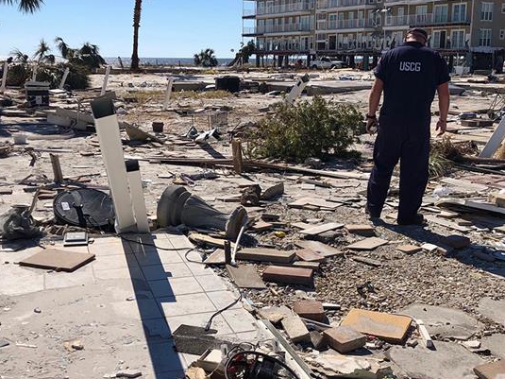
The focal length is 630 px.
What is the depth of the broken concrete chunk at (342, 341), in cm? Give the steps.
Edges: (324, 330), (363, 347)
Real span ≈ 25.5 cm
Span in pixels = √((363 − 324)² + (347 − 330)²) = 43 px
Distance from the camera = focal length × real span / span in pixels = 630 × 25.5 / 43 = 373.6 cm
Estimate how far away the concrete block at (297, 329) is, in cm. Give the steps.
Edges: (288, 316), (303, 343)
Real span ≈ 19.7 cm
Span in pixels = √((303 − 288)² + (343 − 316)²) = 31 px
Distance from the camera = focal length × real span / span in pixels = 630 × 19.7 / 31 = 400.4 cm
